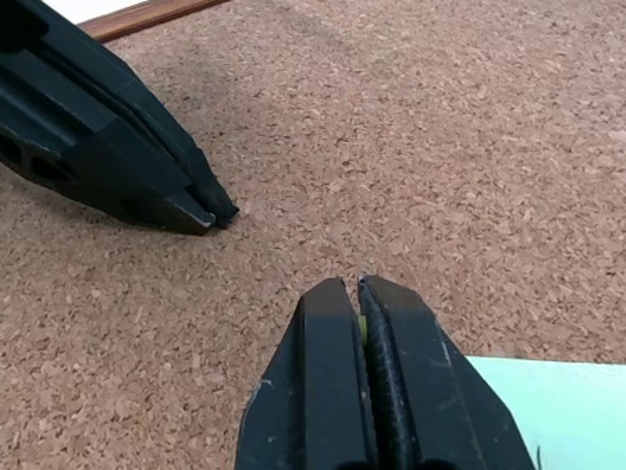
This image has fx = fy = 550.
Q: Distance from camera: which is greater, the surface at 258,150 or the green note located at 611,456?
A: the surface at 258,150
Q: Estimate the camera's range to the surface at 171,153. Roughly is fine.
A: The camera is 12 centimeters from the surface at 171,153.
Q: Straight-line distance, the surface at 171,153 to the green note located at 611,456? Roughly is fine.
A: approx 10 centimeters
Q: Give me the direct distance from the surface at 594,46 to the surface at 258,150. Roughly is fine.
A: Straight line: 11 centimeters.
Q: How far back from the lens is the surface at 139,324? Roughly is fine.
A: It's 11 centimeters away.
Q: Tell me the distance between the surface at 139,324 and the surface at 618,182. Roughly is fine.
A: It's about 11 centimeters.
